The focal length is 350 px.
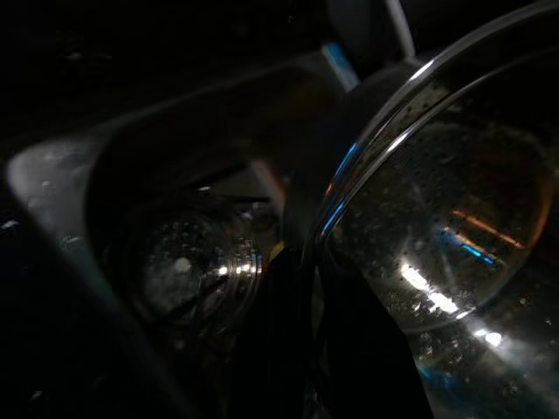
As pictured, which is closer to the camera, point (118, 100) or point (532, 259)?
point (532, 259)

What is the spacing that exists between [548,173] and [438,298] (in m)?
0.075

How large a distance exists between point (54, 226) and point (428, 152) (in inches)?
8.52

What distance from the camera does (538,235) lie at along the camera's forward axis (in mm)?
168

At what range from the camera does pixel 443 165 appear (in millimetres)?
152

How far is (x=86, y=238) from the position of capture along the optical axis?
0.233m

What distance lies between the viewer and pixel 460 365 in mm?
172

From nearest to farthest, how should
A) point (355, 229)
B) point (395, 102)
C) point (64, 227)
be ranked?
point (395, 102) < point (355, 229) < point (64, 227)

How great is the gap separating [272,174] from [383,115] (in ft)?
1.900

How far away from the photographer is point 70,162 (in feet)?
0.770

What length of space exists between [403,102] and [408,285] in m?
0.109

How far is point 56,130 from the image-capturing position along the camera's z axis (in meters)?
0.228

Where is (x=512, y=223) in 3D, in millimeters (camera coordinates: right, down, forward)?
(112, 9, 169)

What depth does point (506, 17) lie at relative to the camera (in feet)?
0.276

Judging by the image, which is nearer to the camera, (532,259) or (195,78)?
(532,259)

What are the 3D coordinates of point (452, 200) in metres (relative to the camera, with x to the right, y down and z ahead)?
(0.079, -0.002, 0.161)

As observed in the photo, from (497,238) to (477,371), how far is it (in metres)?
0.065

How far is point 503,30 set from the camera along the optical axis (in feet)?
0.276

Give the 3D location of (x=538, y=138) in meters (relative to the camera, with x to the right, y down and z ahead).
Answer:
(0.106, -0.027, 0.144)

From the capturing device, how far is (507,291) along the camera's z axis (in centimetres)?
17.8

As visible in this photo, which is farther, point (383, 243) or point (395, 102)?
point (383, 243)

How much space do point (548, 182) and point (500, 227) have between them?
0.028 m

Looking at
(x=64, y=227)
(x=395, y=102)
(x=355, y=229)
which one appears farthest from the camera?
(x=64, y=227)
